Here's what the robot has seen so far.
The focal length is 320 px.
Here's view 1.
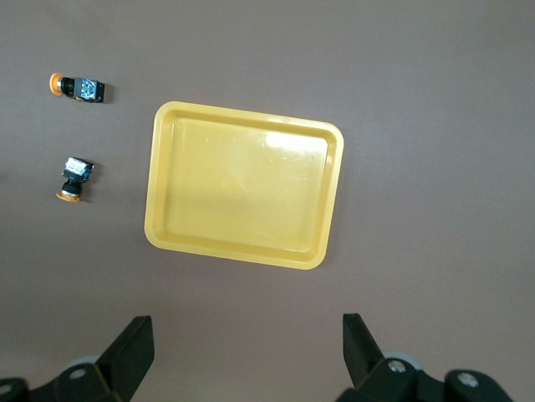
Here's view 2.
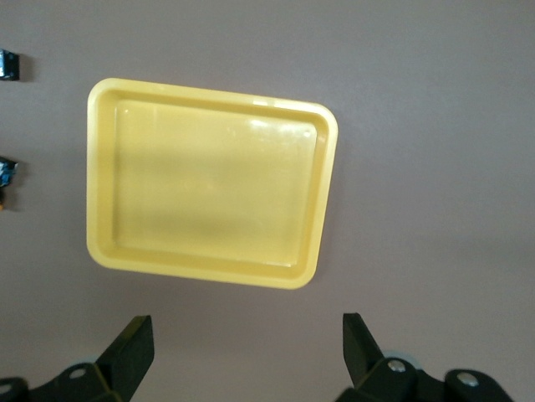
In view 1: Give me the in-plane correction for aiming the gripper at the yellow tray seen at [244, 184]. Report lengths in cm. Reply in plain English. 3.1 centimetres left and 4.1 centimetres up should do it.
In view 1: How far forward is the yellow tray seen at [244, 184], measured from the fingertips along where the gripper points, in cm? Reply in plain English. 44.3 centimetres from the fingertips.
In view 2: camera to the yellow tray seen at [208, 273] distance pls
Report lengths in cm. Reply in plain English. The depth is 46.9 centimetres.
